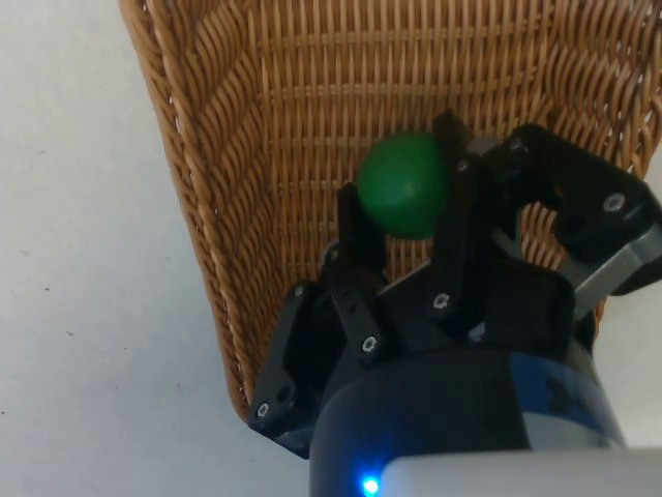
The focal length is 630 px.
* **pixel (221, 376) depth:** 44.2 cm
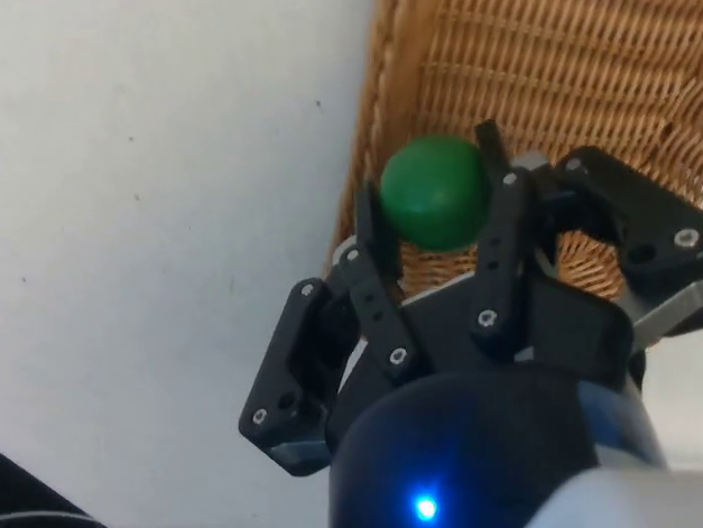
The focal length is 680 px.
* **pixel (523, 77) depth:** 33.2 cm
